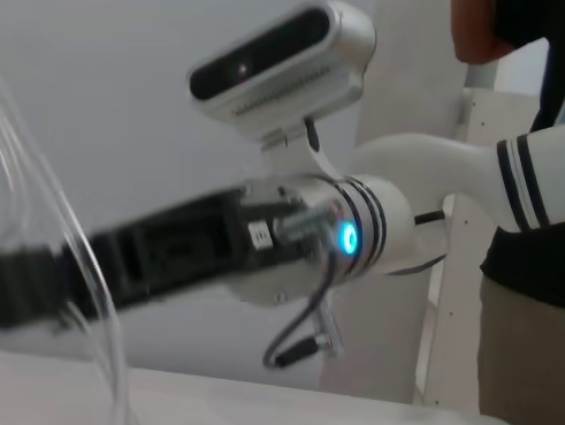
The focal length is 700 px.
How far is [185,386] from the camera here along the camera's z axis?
705 mm

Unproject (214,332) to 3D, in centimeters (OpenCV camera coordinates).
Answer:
(-7.2, 12.6, 73.8)

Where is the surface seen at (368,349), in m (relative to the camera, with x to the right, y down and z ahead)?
(0.220, 0.351, 1.798)

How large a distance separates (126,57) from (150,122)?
2.65 inches

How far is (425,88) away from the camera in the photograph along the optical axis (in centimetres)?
186.7

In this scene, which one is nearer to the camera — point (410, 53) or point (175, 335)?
point (175, 335)

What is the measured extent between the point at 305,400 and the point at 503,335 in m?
0.354

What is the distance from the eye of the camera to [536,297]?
0.886 metres

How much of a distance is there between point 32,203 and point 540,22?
63.9 cm

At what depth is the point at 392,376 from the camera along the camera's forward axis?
181.2 cm

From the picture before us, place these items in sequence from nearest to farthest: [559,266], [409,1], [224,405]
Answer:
[224,405], [559,266], [409,1]

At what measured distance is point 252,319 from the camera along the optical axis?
73.7 cm

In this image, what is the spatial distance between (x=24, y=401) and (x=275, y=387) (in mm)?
246

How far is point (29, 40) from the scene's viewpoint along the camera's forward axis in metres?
0.684

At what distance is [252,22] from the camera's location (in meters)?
0.689

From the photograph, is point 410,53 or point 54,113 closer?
point 54,113

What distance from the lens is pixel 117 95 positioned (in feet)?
2.280
